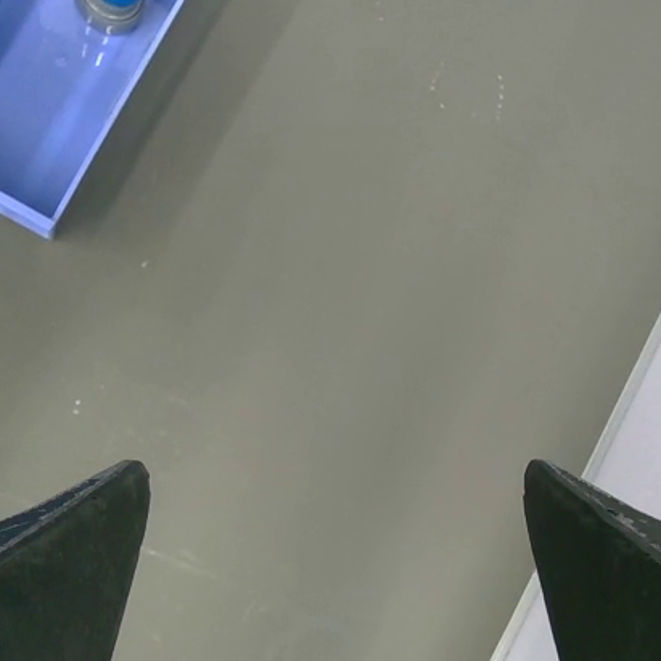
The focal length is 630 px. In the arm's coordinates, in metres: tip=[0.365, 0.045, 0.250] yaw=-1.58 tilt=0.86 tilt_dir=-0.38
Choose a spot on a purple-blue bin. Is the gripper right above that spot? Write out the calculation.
Purple-blue bin: pixel (2, 94)
Going straight down, the gripper lands at: (181, 389)
Gap right in the picture ≈ -0.086 m
Gap up in the picture ≈ 0.149 m
Picture right, in the arm's axes = (cos(yaw), sin(yaw)) = (cos(-1.58), sin(-1.58)) = (-0.009, -1.000)
Picture up, in the arm's axes = (-sin(yaw), cos(yaw)) = (1.000, -0.009)
Move = gap right * picture right + gap up * picture up = -0.086 * (-0.009, -1.000) + 0.149 * (1.000, -0.009) = (0.150, 0.085) m
Target = tip + move = (0.365, 0.045) + (0.150, 0.085) = (0.515, 0.130) m
Length of the move = sqrt(0.150^2 + 0.085^2) = 0.172 m
Lined up (within 0.02 m)? 0.172 >= 0.02, so no
